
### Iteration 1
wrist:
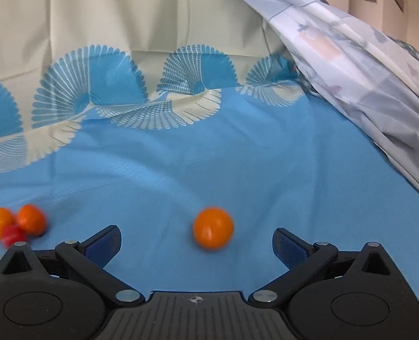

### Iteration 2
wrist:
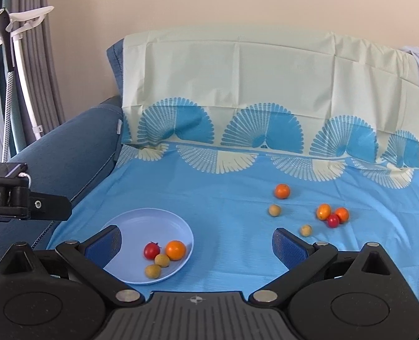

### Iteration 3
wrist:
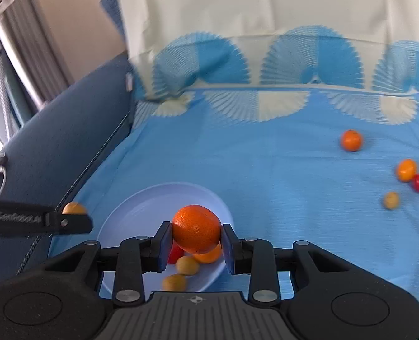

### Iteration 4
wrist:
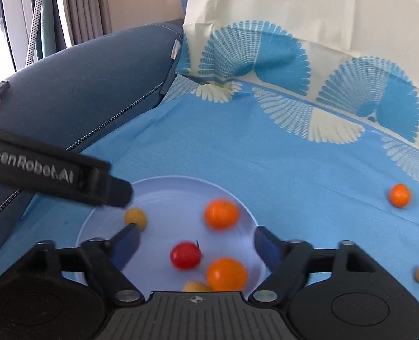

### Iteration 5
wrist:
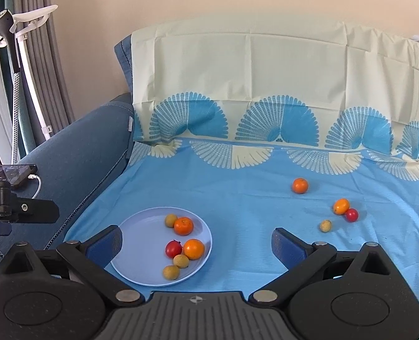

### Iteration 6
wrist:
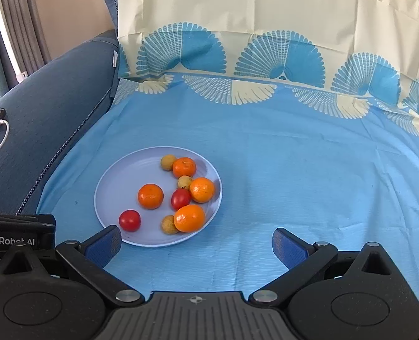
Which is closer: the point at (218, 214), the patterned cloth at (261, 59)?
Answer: the point at (218, 214)
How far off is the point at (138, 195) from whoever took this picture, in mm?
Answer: 328 mm
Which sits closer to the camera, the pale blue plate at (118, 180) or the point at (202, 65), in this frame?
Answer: the pale blue plate at (118, 180)
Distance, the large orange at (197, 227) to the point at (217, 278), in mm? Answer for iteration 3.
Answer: 163 mm
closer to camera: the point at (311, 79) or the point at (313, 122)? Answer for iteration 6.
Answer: the point at (313, 122)
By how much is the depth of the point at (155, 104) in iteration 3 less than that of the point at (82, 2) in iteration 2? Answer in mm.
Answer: 112 mm
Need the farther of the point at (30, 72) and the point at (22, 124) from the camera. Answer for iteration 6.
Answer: the point at (30, 72)
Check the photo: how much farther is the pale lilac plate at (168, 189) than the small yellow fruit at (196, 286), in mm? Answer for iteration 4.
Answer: 93 mm
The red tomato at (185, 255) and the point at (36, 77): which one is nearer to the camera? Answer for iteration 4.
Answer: the red tomato at (185, 255)
